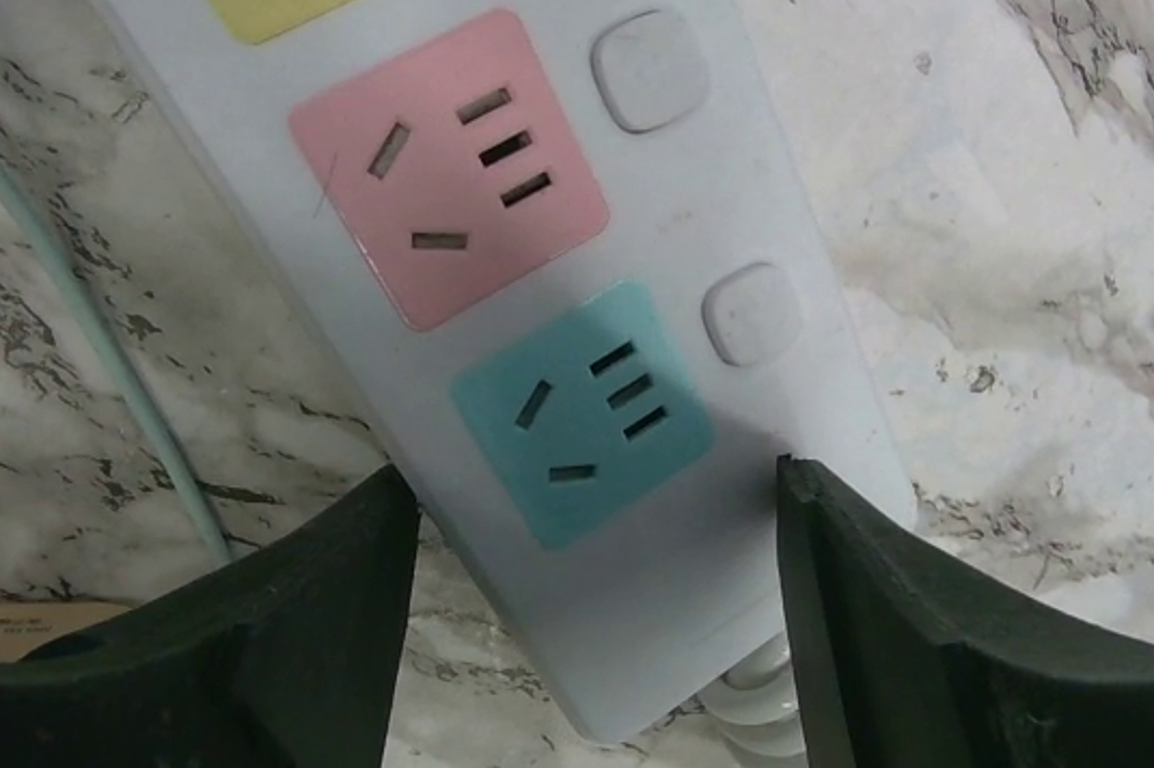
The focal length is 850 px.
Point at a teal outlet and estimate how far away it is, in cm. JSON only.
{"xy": [585, 417], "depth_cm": 12.9}
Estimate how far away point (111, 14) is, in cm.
9.7
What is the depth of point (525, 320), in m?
0.122
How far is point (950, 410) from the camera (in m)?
0.201
